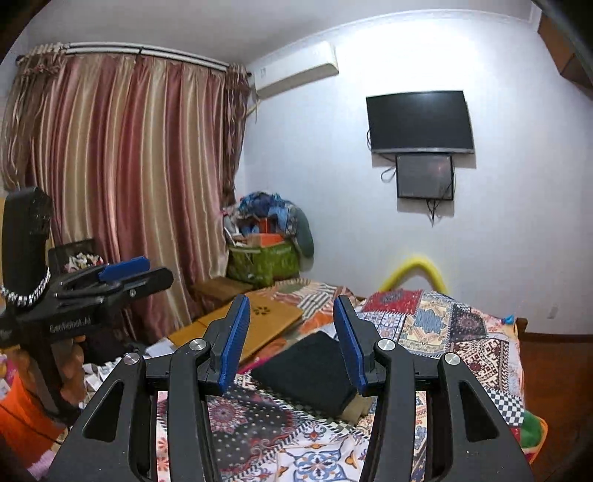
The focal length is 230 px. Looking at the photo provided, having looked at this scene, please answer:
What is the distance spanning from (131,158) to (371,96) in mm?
1811

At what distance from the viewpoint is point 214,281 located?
1521 millimetres

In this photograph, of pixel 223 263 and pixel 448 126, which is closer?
pixel 448 126

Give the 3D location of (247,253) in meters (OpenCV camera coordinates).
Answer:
(-0.338, 0.057, 1.806)

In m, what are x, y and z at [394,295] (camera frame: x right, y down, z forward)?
(0.441, 0.207, 0.874)

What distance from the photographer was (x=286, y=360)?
535mm

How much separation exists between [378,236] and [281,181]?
99.7cm

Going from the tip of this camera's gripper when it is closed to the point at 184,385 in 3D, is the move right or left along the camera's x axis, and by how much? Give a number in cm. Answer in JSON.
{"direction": "left", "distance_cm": 3.3}

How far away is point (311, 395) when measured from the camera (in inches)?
16.56

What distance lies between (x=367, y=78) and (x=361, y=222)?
1166mm

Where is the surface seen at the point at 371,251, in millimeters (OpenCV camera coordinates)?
(619, 40, 1669)

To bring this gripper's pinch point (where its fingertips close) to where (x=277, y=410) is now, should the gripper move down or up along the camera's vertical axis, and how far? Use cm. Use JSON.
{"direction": "down", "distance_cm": 33.0}

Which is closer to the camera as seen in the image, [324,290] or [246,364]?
[246,364]

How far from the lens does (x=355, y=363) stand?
2.66 inches

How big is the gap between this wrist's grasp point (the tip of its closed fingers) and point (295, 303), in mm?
1018

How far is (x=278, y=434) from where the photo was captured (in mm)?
340

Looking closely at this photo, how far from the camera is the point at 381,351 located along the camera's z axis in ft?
0.22

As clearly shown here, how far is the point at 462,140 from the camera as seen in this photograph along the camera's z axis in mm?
1017

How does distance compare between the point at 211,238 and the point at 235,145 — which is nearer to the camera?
the point at 211,238

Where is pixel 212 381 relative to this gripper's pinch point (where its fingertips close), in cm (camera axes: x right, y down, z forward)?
(-2.6, 0.7, -6.8)

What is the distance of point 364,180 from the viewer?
1589 millimetres

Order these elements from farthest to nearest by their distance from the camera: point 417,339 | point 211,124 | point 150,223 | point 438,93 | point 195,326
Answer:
1. point 211,124
2. point 150,223
3. point 438,93
4. point 195,326
5. point 417,339

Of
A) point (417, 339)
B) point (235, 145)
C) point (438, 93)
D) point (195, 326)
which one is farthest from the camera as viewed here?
point (235, 145)

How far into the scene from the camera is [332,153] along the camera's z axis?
169.6 cm

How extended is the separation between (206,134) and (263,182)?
737mm

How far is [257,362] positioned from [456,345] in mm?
627

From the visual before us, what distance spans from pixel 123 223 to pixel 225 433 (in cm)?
156.4
